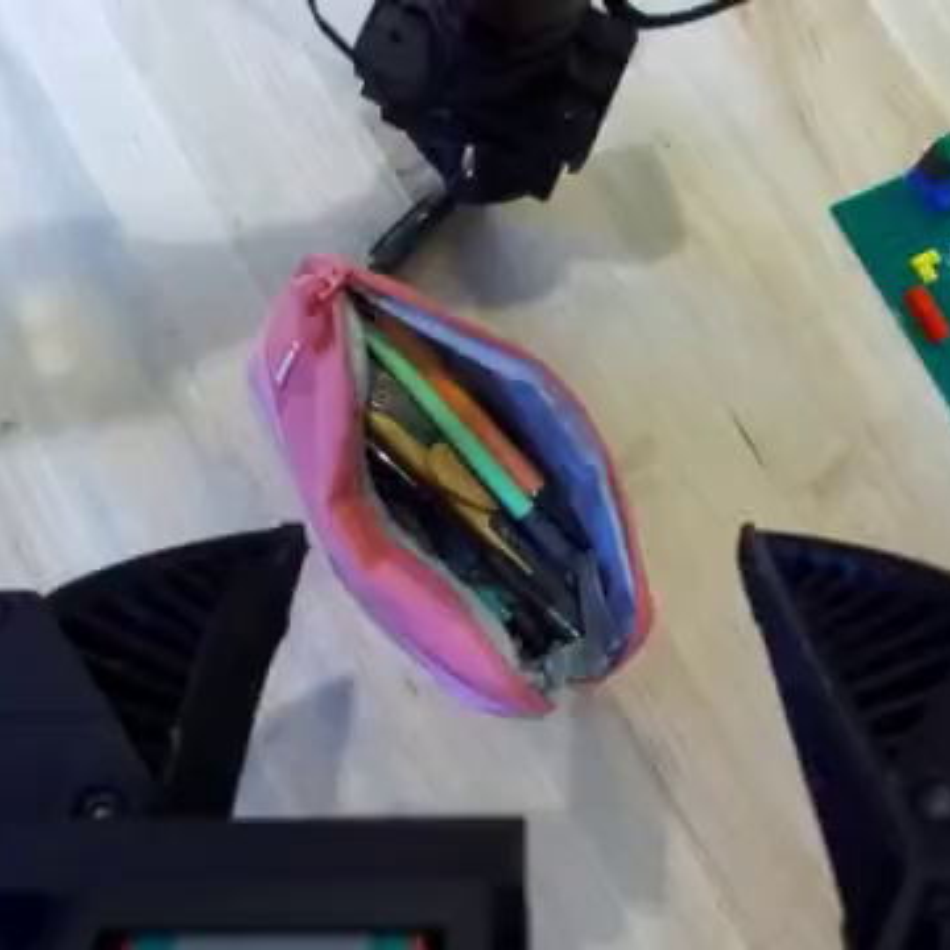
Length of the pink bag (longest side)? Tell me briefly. Estimated 210 millimeters.
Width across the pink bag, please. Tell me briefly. 118 millimeters or so.
